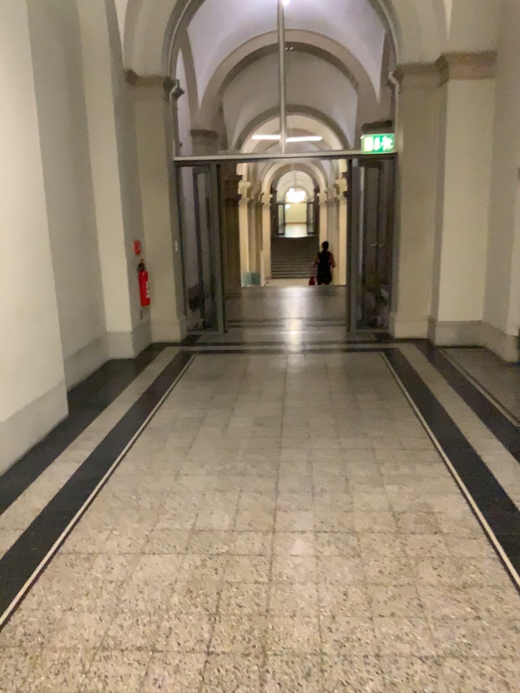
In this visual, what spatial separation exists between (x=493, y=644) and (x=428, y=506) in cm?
97

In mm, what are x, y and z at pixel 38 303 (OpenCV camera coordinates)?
(-1505, -243, 3967)

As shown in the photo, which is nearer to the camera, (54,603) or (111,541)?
(54,603)

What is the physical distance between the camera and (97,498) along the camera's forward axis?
3.18m

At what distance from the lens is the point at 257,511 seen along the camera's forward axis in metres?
3.01

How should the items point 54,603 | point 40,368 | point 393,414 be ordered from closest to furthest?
point 54,603, point 40,368, point 393,414

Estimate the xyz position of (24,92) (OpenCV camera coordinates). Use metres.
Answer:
(-1.51, -1.59, 3.74)

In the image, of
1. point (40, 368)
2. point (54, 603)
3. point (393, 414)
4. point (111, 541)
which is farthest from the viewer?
point (393, 414)

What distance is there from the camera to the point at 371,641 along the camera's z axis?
6.86ft

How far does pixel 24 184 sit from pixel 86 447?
177cm

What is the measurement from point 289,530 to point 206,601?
0.62 metres

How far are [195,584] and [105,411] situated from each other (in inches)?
93.8

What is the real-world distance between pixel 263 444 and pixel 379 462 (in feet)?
2.57

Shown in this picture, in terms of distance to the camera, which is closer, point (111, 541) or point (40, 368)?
point (111, 541)

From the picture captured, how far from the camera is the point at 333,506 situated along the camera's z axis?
120 inches

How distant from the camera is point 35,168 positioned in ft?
12.7

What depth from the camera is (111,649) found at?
2084 millimetres

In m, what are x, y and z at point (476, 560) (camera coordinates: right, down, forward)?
(0.95, 0.97, 2.54)

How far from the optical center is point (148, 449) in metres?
3.82

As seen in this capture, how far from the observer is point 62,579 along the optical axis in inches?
98.0

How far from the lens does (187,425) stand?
13.9ft

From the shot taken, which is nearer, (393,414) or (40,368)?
(40,368)

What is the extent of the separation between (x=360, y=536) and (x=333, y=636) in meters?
0.68
